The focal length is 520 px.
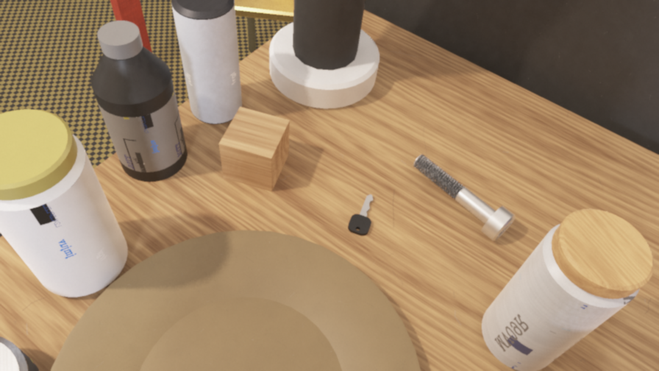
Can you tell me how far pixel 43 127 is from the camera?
325mm

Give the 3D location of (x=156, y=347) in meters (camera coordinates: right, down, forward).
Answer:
(-0.131, 0.122, 0.390)

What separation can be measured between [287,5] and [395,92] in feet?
3.072

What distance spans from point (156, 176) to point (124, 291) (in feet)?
0.392

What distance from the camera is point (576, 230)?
0.311m

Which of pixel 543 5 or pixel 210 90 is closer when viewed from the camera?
pixel 210 90

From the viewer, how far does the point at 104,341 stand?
382 millimetres

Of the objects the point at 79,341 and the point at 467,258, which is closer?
the point at 79,341

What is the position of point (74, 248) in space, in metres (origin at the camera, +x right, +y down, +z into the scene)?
(-0.177, 0.044, 0.359)

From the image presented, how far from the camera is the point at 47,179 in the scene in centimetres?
30.8

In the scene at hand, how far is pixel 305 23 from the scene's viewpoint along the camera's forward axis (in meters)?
0.511

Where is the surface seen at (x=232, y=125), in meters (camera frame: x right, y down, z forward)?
(-0.088, -0.054, 0.470)

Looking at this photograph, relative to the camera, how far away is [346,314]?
41.1 centimetres

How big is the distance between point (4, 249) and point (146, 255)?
0.383 ft

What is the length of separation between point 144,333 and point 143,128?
0.164 m

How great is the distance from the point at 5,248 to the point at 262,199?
218mm

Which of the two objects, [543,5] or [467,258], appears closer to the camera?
[467,258]

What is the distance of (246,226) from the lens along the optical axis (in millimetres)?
465

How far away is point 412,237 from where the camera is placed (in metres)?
0.473

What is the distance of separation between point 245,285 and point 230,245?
37mm

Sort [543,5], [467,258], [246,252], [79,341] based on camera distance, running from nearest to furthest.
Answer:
[79,341]
[246,252]
[467,258]
[543,5]

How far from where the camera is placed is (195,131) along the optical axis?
1.730ft

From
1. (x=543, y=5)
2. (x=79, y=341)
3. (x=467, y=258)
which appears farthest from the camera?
(x=543, y=5)
